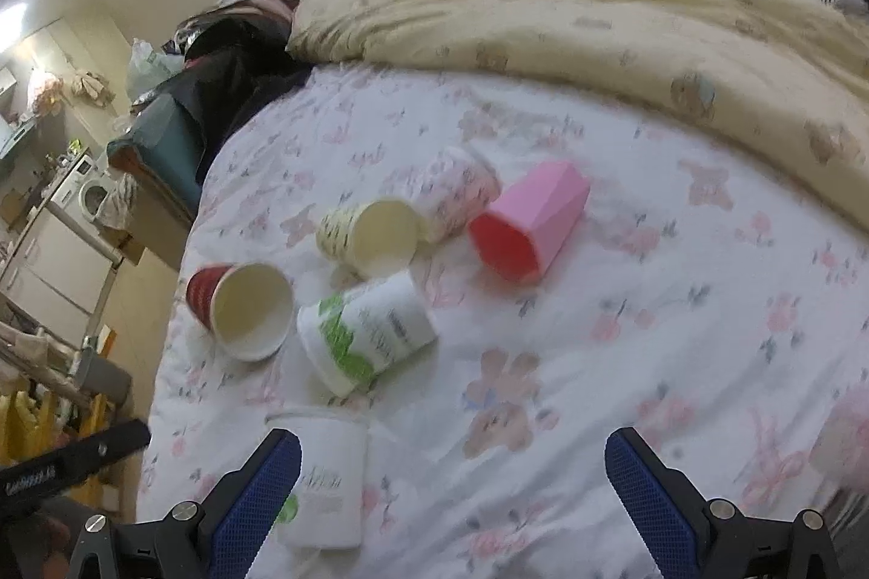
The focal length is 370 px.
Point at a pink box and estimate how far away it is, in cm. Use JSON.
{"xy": [526, 224], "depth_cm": 23.3}
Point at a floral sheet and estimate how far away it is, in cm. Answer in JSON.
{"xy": [708, 309], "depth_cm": 21.2}
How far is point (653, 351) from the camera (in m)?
0.215
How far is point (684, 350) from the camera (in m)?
0.206
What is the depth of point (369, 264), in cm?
28.9
